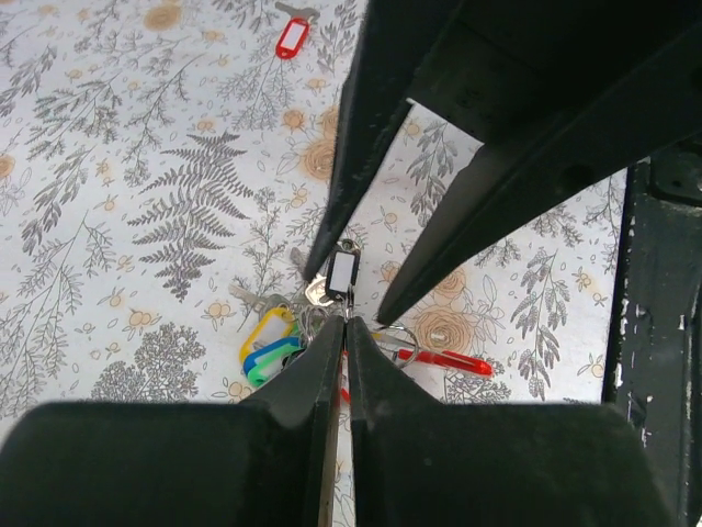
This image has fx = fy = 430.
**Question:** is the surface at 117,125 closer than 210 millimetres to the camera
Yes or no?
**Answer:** no

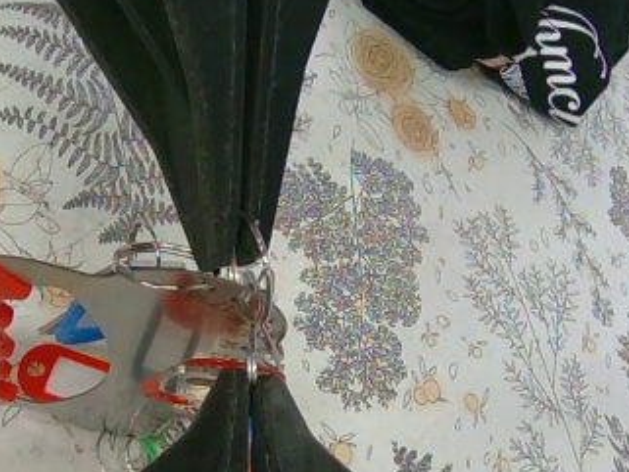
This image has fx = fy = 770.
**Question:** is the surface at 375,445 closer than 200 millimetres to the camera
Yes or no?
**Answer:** no

